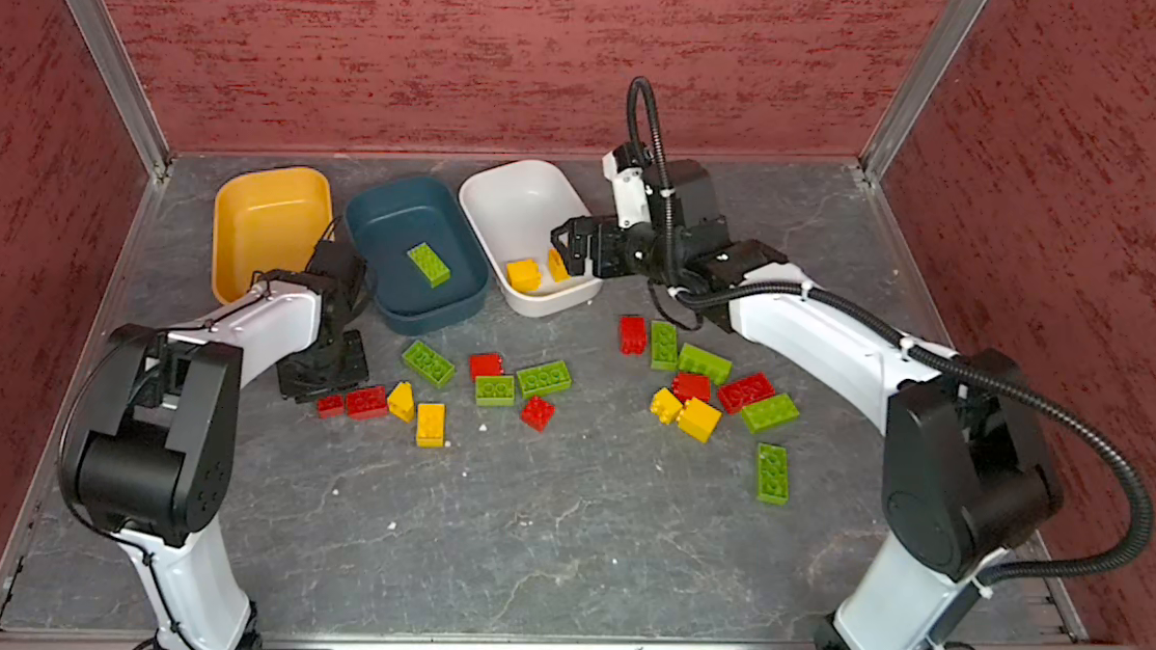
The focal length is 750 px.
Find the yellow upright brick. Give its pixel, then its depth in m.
(431, 418), 0.939 m
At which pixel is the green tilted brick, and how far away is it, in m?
(419, 355), 0.988 m
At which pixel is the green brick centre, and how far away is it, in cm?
(553, 377), 96.5 cm
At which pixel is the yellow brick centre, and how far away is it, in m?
(523, 275), 1.053 m
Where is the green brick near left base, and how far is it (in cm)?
(436, 273), 107.4 cm
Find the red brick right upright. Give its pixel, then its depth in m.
(633, 330), 0.996 m
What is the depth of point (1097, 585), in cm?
82.5
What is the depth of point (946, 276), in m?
1.10
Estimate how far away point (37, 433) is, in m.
0.95
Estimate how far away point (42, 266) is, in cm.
96.4
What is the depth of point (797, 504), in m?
0.89
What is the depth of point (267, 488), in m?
0.89
